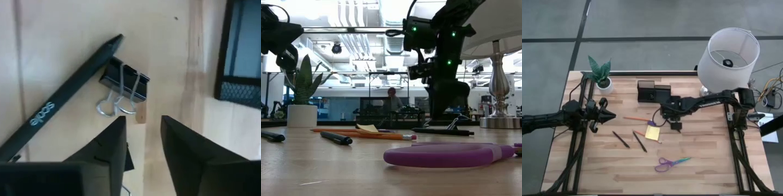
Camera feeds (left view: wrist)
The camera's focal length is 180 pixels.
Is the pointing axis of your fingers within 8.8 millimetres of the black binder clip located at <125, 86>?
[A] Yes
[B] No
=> B
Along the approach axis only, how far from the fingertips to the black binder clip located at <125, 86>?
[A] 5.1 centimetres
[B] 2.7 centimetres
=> B
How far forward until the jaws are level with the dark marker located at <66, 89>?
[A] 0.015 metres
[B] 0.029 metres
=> A
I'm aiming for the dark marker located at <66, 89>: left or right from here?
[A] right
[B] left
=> B
